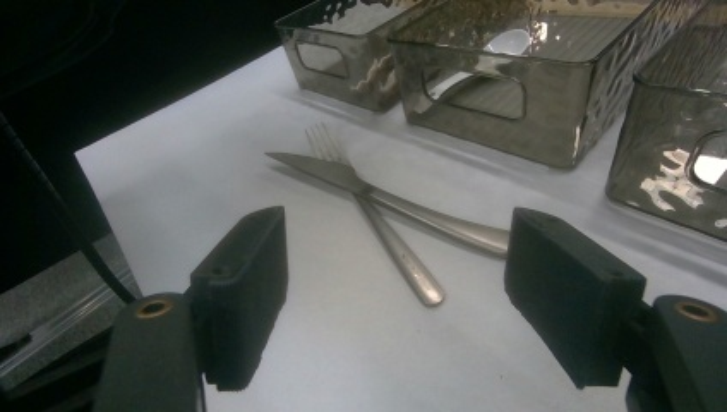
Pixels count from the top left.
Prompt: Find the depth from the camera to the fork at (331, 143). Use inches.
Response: 13.6

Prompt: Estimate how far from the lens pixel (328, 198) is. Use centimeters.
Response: 29.0

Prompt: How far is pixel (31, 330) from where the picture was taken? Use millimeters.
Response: 1167

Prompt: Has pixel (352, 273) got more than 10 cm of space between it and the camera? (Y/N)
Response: Y

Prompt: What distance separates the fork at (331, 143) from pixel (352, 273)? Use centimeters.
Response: 15.2

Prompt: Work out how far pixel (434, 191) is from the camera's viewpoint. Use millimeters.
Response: 268

